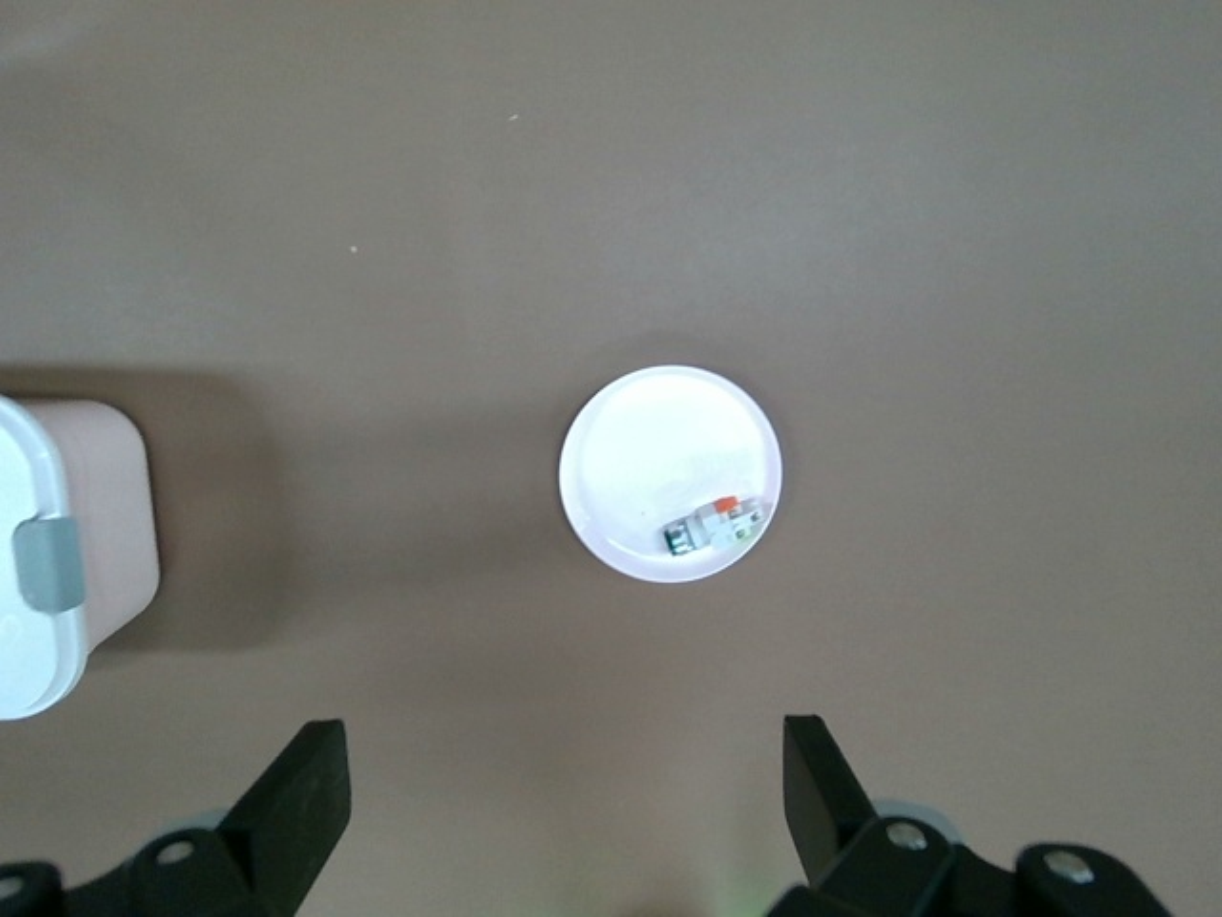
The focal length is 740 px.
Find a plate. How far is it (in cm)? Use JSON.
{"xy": [673, 440], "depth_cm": 62.6}
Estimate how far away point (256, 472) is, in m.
0.642
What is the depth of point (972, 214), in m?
0.589
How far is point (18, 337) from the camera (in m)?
0.623
